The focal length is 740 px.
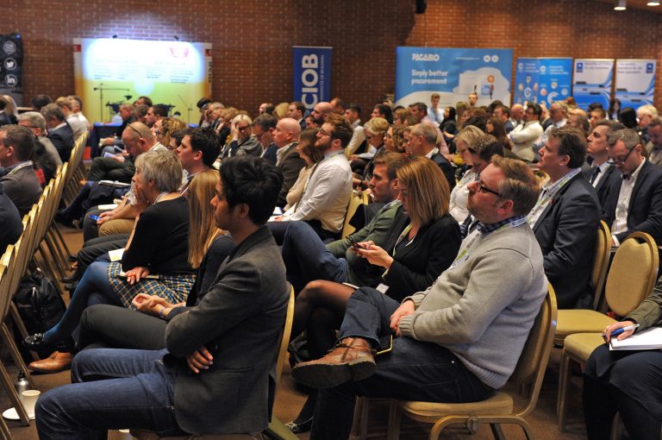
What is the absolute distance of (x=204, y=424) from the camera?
2242 millimetres

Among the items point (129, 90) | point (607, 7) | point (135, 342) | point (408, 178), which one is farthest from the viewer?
point (607, 7)

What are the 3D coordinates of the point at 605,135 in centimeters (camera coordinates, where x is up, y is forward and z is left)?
(60, 523, -195)

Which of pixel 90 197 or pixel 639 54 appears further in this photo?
pixel 639 54

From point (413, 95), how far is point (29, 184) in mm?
10867

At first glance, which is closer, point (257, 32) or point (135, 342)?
point (135, 342)

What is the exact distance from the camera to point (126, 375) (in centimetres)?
249

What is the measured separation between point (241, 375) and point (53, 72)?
1359cm

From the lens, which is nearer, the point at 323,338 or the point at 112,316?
the point at 112,316

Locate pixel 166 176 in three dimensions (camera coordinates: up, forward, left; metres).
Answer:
(0.23, 3.85, 0.86)

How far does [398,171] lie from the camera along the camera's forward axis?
3.41 meters

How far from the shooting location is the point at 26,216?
13.5 ft

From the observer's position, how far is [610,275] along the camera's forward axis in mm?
3469

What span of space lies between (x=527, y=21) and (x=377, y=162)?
13498 millimetres

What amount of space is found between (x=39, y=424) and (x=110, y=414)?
24cm

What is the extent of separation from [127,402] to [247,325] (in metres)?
0.44

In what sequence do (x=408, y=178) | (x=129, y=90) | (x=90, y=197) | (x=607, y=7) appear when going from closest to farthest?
(x=408, y=178), (x=90, y=197), (x=129, y=90), (x=607, y=7)

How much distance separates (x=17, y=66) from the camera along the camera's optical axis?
13.9 metres

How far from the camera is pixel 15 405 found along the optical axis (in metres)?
3.33

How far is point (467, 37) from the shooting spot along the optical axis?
1625 centimetres

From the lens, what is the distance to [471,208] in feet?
8.74

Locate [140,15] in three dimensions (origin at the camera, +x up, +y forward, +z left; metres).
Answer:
(4.04, 14.53, 3.77)

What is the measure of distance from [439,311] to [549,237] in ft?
4.48
